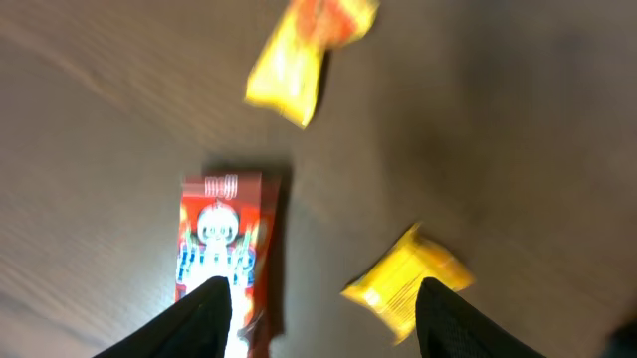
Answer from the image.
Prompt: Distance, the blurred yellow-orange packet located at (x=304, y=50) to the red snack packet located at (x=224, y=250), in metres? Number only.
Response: 0.168

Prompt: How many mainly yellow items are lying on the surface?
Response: Two items

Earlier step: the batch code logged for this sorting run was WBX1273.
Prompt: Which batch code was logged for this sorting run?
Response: WBX1273

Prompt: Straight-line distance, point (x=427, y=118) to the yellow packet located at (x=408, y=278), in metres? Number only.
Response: 0.140

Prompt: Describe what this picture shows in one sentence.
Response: A red packet with a white figure on it and two yellowish packets lie on a brown surface, with dark gripper fingers at the bottom edge.

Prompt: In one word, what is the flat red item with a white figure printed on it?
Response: Packet

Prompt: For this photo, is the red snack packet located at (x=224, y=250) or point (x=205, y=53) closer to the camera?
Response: red snack packet located at (x=224, y=250)

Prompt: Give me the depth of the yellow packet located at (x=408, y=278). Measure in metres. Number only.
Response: 0.254

